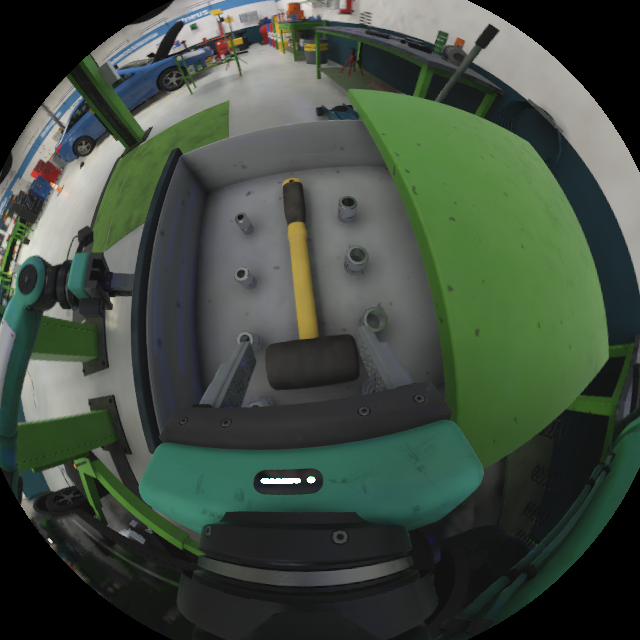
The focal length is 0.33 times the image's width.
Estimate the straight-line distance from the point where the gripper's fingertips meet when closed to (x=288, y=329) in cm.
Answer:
12.0

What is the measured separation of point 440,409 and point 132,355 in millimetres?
259

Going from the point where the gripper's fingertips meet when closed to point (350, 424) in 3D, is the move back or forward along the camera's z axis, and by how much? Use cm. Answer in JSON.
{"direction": "back", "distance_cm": 10.1}

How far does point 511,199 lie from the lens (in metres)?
0.149

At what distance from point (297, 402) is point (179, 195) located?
350mm

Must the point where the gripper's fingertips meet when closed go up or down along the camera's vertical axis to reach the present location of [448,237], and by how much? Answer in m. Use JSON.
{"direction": "up", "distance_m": 0.086}

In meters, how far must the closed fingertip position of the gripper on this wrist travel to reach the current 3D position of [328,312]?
0.124

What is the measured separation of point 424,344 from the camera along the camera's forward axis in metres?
0.272

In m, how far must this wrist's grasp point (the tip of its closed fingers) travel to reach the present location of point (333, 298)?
0.133

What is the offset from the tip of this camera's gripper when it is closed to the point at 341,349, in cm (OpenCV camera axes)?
(3.5, 1.1, 5.7)

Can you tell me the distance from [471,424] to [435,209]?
176mm

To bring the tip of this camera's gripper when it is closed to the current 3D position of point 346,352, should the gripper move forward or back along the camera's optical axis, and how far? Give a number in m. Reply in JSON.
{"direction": "forward", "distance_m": 0.056}

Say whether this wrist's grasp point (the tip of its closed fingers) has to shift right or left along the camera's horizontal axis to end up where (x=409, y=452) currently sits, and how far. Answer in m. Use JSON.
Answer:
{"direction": "right", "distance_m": 0.037}

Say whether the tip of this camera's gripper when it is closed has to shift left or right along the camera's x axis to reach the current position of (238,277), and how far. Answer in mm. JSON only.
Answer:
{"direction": "left", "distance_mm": 93}

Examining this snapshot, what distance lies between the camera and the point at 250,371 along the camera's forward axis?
0.486 feet

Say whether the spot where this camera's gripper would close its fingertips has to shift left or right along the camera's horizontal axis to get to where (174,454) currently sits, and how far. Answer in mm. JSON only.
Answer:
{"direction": "left", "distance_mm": 38}

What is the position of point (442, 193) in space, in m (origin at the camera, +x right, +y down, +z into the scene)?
(0.112, -0.115, 0.147)

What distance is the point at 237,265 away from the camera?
294mm

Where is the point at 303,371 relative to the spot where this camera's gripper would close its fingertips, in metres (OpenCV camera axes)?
(-0.005, 0.034, 0.052)

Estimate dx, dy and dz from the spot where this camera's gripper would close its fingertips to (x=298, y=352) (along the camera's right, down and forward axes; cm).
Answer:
(-1.1, 1.4, 5.7)
